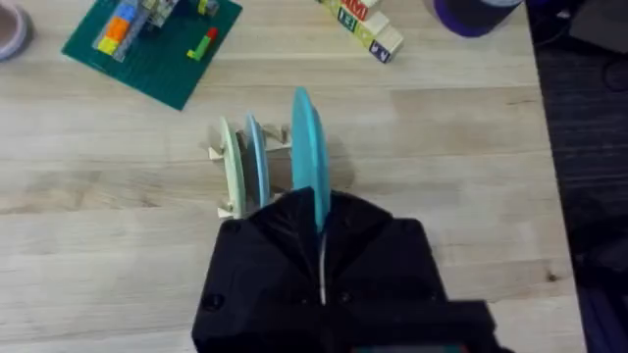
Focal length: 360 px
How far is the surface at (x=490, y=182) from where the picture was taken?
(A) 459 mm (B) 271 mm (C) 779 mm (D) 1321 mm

A

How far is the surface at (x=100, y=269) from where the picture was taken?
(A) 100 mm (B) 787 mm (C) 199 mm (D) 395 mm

D

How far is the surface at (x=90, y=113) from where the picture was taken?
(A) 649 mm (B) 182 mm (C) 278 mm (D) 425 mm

D

